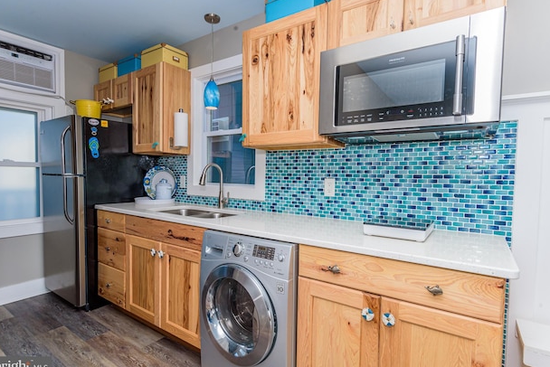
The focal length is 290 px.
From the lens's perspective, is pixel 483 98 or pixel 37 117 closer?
pixel 483 98

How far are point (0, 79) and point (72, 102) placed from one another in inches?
21.8

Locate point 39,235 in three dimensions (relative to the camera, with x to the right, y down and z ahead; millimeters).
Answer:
(-2376, 525, 2912)

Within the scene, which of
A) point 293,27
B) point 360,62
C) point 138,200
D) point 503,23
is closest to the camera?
point 503,23

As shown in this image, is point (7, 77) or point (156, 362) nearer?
point (156, 362)

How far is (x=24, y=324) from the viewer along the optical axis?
90.4 inches

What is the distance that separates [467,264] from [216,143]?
225 centimetres

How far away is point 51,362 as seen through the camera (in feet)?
6.01

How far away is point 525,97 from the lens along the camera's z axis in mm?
1333

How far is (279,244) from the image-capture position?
140 cm

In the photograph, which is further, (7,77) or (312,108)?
(7,77)

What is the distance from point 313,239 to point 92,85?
3217 millimetres

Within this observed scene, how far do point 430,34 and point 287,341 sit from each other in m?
1.54

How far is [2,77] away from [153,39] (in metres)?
1.37

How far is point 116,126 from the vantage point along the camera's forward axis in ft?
8.86

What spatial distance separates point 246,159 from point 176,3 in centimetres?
130

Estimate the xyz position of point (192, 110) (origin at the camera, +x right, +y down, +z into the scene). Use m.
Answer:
(-0.80, -0.71, 2.79)

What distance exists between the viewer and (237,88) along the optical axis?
259 centimetres

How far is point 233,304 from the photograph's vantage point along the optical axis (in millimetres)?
1649

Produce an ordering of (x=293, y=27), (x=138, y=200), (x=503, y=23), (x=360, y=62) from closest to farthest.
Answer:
(x=503, y=23) → (x=360, y=62) → (x=293, y=27) → (x=138, y=200)

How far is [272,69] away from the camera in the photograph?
70.4 inches

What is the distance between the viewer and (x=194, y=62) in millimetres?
2747

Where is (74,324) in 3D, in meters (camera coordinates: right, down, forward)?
(-1.59, 1.12, 2.29)
